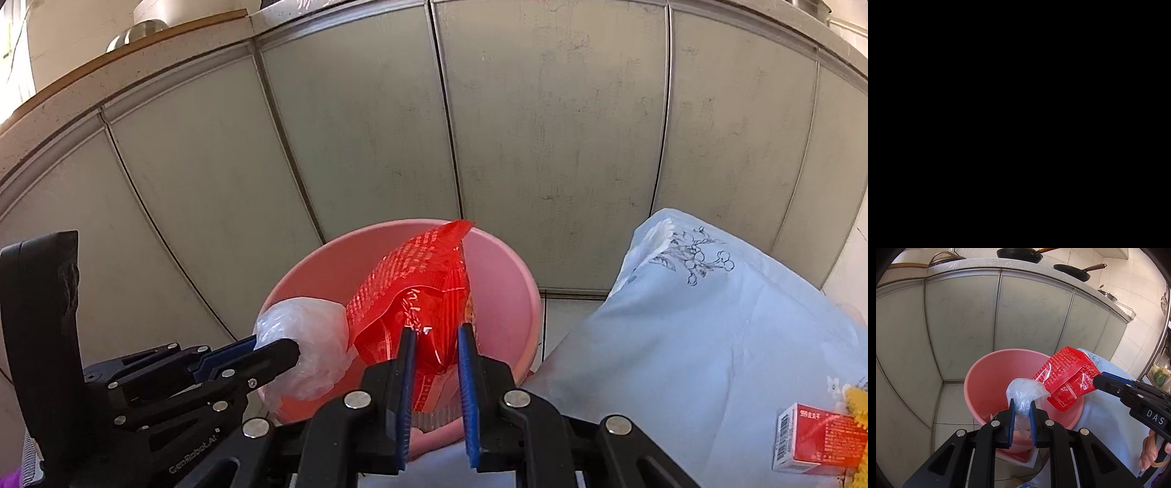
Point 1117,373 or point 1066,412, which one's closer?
Point 1066,412 is closest.
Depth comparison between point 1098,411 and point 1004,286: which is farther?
Point 1004,286, it's more distant.
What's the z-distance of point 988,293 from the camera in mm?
It's about 402 mm away.
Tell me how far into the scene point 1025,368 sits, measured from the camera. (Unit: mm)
300 mm or so.
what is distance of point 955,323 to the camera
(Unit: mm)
Maybe 450 mm.
